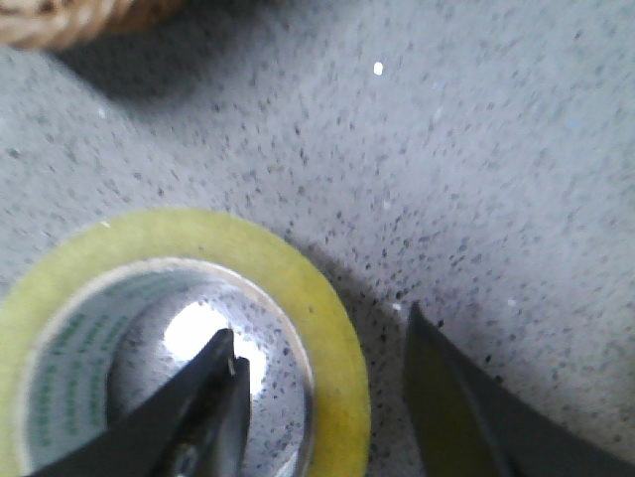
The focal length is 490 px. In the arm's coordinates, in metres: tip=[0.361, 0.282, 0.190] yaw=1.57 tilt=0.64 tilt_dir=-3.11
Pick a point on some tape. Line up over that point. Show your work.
Tape: pixel (219, 238)
Going straight down, the gripper lands at: (328, 362)
Offset right in the image ≈ -0.029 m
Offset up in the image ≈ 0.034 m
Image right, in the arm's axes = (cos(yaw), sin(yaw)) = (cos(1.57), sin(1.57)) = (0.001, 1.000)
Image up, in the arm's axes = (-sin(yaw), cos(yaw)) = (-1.000, 0.001)
Move = offset right · image right + offset up · image up = -0.029 · (0.001, 1.000) + 0.034 · (-1.000, 0.001) = (-0.034, -0.029) m
Goal = tip + move = (0.361, 0.282) + (-0.034, -0.029) = (0.327, 0.253) m
Distance to move = √((-0.034)² + (-0.029)²) = 0.045 m
Already lined up (within 0.02 m)? 0.045 ≥ 0.02, so no
